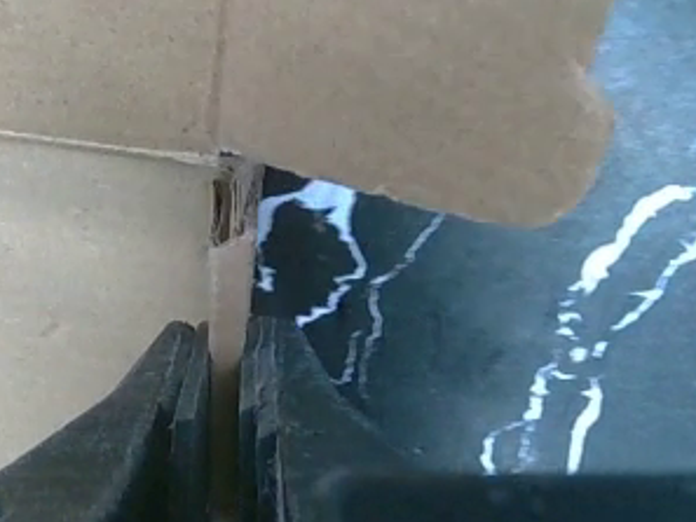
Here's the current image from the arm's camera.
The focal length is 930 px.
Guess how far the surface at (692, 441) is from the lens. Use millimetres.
181 millimeters
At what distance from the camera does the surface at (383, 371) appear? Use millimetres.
183 millimeters
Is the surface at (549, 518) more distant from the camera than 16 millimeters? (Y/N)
Y
